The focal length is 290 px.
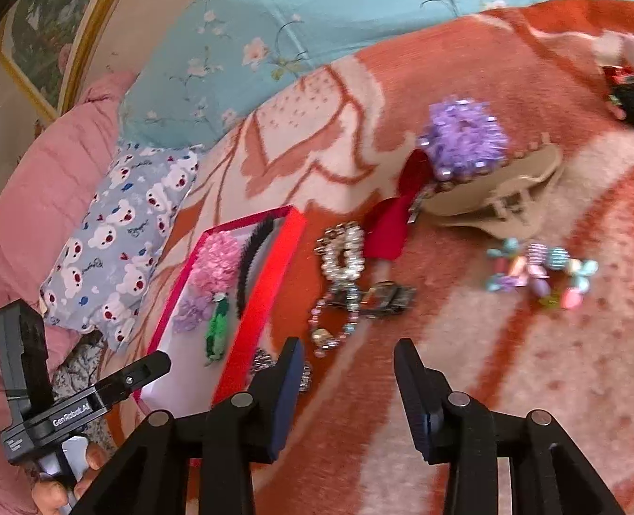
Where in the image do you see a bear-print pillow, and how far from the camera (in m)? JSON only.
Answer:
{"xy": [123, 230], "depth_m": 0.557}

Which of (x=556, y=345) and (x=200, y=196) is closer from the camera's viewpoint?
(x=556, y=345)

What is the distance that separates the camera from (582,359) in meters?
0.084

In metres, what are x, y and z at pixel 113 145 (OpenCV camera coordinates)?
(-0.636, -0.347, 0.683)

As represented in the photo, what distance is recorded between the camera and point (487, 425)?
57 millimetres

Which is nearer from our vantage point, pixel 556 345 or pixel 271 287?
pixel 556 345

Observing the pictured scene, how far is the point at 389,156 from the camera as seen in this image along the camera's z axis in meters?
0.317

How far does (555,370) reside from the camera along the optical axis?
0.299 feet

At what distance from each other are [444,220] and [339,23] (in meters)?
0.433

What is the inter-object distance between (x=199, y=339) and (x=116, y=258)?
0.375 metres

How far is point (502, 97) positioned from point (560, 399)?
0.278 metres

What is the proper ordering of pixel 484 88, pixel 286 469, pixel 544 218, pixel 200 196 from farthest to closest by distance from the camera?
pixel 200 196
pixel 484 88
pixel 286 469
pixel 544 218

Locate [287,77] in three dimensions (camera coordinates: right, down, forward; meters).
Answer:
(-0.067, -0.358, 0.494)

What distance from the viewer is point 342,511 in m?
0.111

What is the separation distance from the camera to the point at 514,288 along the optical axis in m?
0.136

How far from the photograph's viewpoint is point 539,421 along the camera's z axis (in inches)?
2.11

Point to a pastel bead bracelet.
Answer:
(540,272)

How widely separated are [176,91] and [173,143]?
17.9 centimetres

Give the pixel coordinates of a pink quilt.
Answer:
(6,240)

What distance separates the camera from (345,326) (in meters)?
0.215
